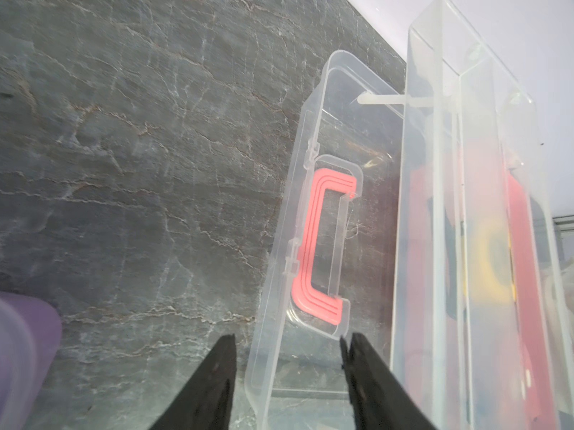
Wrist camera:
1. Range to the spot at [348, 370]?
10.1 centimeters.
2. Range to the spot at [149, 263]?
15.5 centimeters.
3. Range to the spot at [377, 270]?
25.6 centimeters.
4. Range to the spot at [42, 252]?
13.1 centimeters.
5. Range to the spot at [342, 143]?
26.3 centimeters.
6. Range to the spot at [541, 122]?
43.2 centimeters.
